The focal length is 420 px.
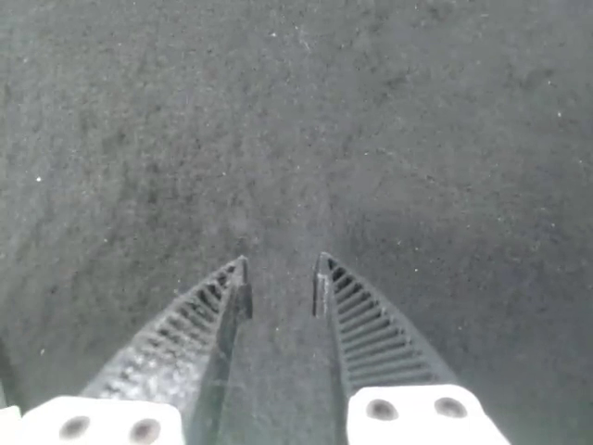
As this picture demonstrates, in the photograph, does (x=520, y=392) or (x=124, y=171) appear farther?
(x=124, y=171)

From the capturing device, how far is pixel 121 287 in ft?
0.578

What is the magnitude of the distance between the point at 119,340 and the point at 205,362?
99 mm

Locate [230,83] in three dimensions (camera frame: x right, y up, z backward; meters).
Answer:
(-0.027, 0.059, -0.188)

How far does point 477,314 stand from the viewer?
15.5cm

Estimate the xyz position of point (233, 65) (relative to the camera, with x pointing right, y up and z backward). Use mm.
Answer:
(-26, 68, -190)

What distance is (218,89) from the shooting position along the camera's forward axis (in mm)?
189

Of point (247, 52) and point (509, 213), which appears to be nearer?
point (509, 213)

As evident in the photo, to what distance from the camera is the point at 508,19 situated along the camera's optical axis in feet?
0.581

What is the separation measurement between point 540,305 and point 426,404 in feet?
0.330

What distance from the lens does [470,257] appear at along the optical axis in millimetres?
160

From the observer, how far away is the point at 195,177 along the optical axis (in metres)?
0.181

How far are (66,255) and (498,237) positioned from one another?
177mm

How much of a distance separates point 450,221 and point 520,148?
40 mm

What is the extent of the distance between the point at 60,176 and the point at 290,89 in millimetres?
110

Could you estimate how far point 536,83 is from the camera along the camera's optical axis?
0.170 meters

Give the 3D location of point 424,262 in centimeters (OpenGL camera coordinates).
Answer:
(5.1, -1.8, -16.1)

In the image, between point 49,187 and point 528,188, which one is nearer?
point 528,188

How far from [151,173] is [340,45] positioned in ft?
0.328

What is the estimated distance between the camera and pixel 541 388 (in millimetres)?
147

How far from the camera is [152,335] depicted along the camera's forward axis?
0.096 metres
